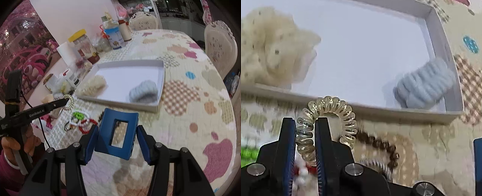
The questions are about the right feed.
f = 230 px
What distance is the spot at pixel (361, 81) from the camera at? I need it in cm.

29.3 cm

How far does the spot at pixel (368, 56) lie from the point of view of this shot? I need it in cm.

31.6 cm

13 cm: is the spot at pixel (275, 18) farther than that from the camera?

Yes

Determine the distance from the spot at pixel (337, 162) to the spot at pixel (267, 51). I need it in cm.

17.6 cm

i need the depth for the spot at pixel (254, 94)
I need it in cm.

23.1 cm

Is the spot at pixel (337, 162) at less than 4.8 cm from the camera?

No

